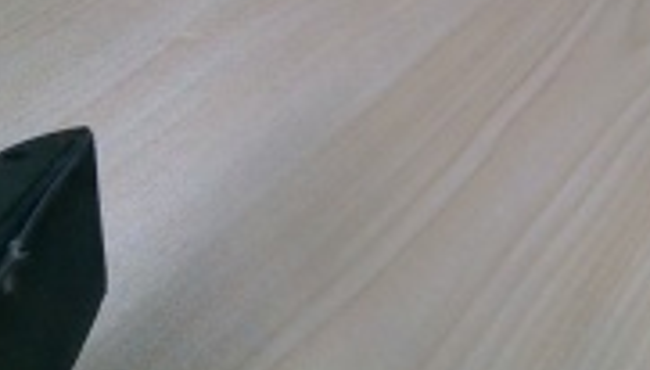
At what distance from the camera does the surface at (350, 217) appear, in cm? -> Approximately 16.2 cm
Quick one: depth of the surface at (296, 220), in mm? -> Approximately 158 mm
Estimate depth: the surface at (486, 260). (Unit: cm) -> Approximately 16.9 cm
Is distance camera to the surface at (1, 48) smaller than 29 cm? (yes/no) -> Yes
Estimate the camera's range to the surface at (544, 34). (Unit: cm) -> Approximately 20.6 cm
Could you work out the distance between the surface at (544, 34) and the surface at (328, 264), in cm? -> Approximately 9.5 cm
